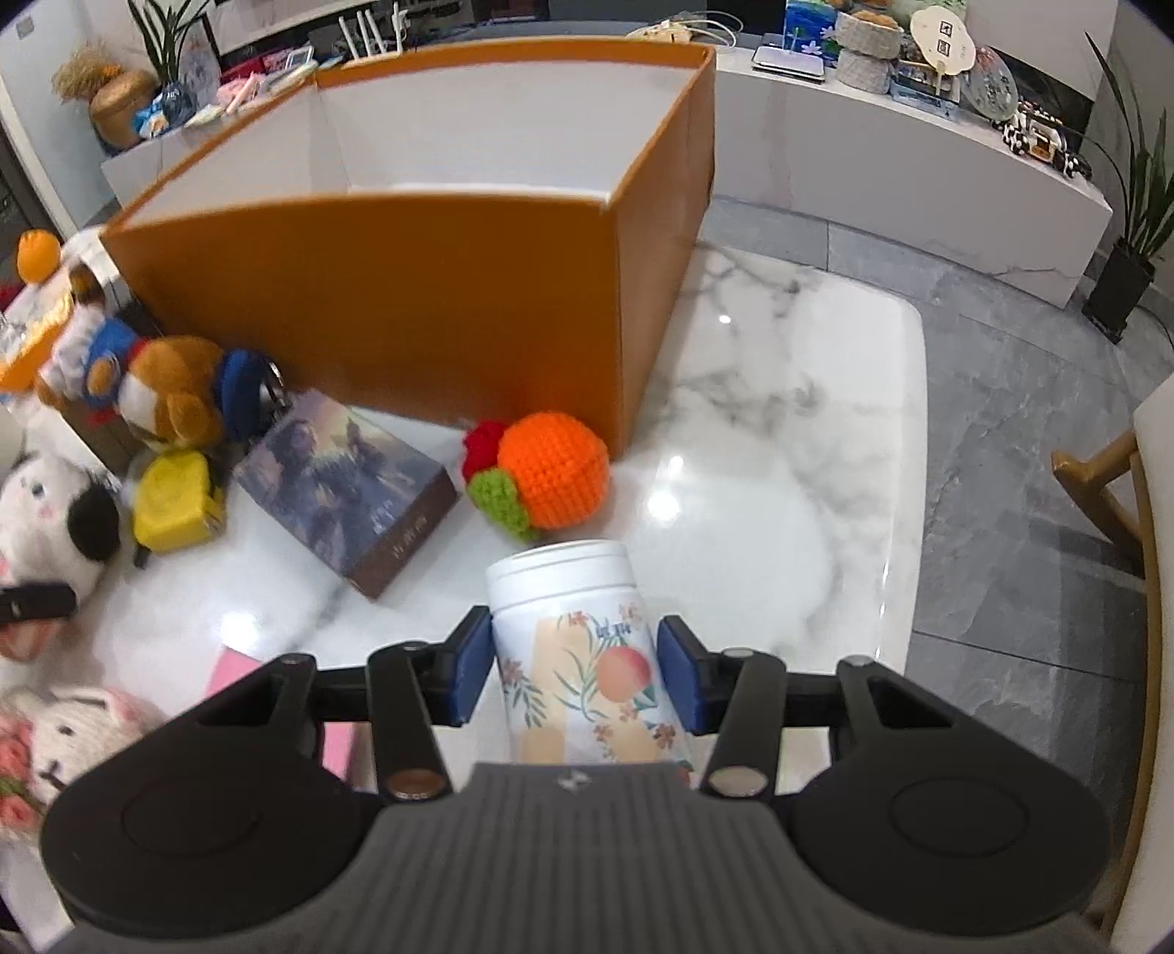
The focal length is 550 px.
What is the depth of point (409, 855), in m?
0.043
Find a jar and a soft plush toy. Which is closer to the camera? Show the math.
Jar: pixel (572, 637), depth ≈ 11.9 cm
Soft plush toy: pixel (536, 475), depth ≈ 18.1 cm
Depths: 11.9 < 18.1
Closer to the camera: jar
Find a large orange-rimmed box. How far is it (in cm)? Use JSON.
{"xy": [462, 233], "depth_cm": 13.7}
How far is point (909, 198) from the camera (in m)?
0.855
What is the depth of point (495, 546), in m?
0.210
